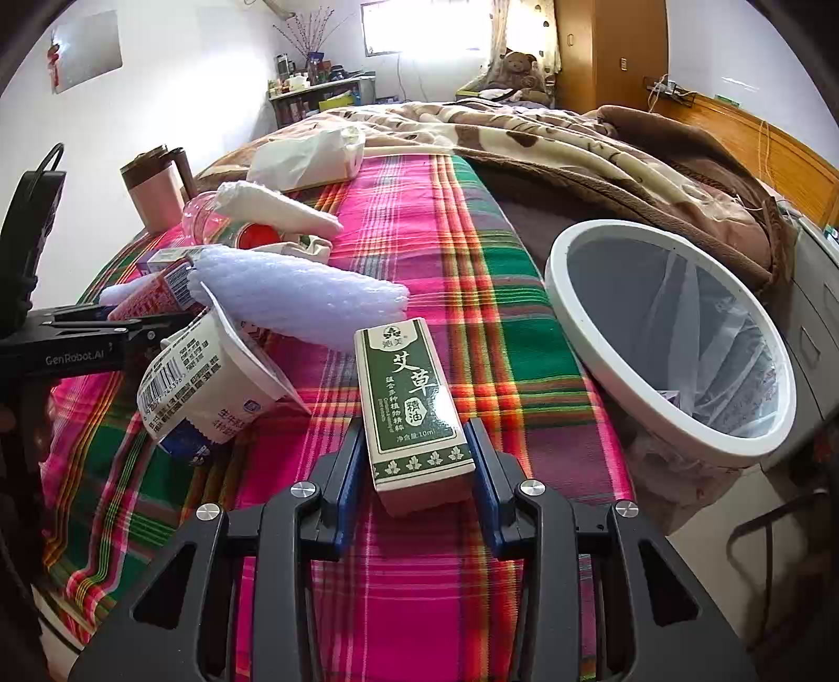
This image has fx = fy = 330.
width of the green-and-white small box at (420, 455) in scene (centimetres):
3
the white-rimmed bin observed depth (centimetres):
26
the white-rimmed bin at (682, 347) → the white tissue pack at (327, 157) length (centimetres):
45
further back: the brown blanket at (604, 164) or the green-and-white small box at (420, 455):
brown blanket
